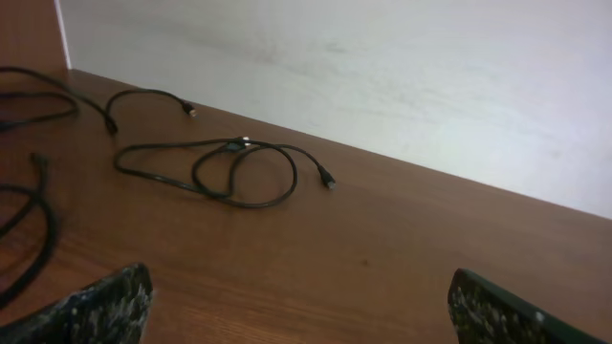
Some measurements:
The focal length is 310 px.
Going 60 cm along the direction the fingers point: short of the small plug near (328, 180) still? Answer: no
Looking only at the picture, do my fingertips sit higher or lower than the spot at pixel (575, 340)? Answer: higher
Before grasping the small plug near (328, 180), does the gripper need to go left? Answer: no
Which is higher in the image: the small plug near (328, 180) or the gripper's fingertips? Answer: the small plug near (328, 180)
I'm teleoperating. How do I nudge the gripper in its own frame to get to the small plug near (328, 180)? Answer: right: 3.3 cm, down: 15.0 cm and forward: 35.8 cm
